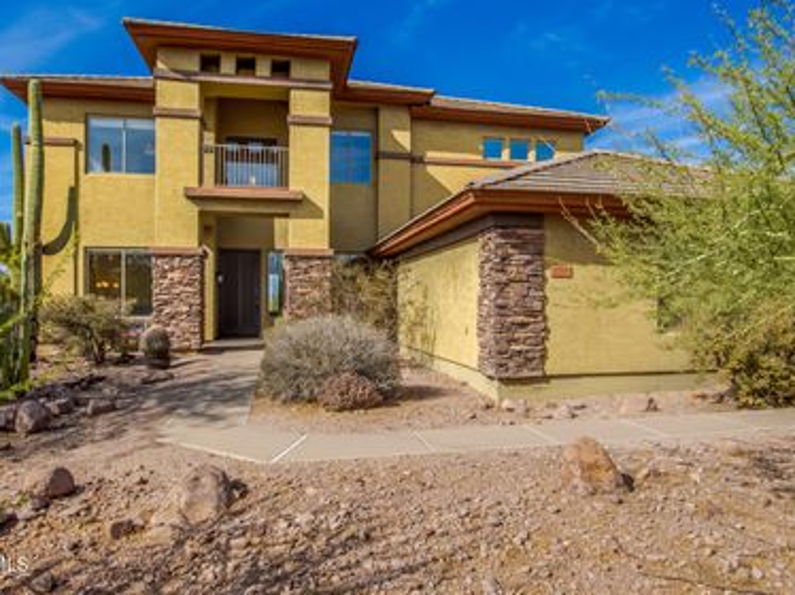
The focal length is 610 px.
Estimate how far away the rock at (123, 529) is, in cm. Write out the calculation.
Edges: (107, 535), (140, 524)
Actual span ~ 25.8 cm
Span in the image = sqrt((140 - 107)**2 + (535 - 524)**2) = 35 px
Depth = focal length * actual span / span in the image = 610 * 25.8 / 35 = 449.7 cm
